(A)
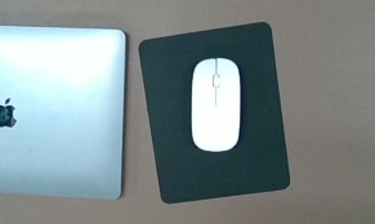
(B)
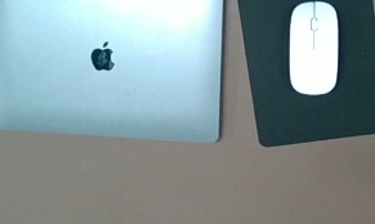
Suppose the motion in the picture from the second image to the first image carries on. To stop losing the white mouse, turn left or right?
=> left
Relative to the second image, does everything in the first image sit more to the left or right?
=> left
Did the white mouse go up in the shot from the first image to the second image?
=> yes
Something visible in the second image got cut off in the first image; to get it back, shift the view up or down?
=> down
